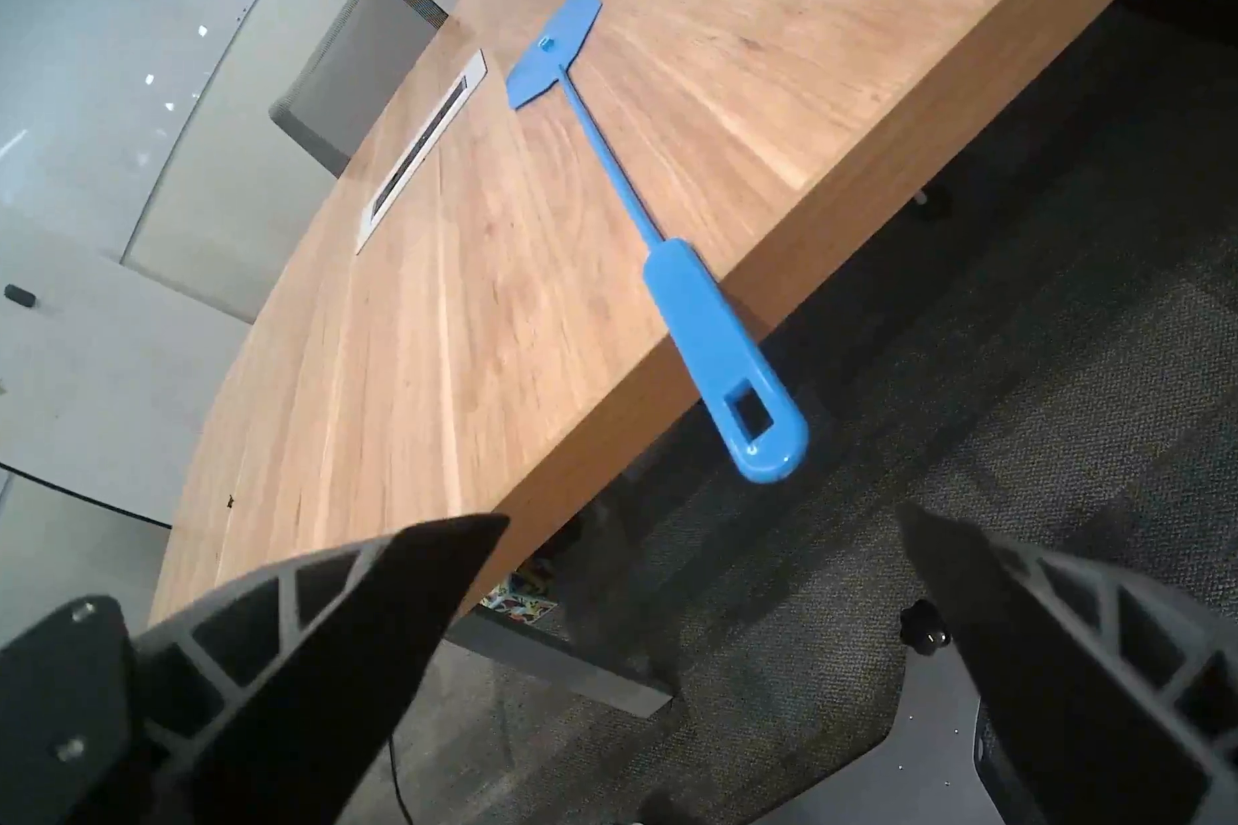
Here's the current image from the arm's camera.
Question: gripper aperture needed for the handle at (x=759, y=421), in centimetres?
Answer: 2.2

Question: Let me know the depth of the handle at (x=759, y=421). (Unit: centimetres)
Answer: 17.8

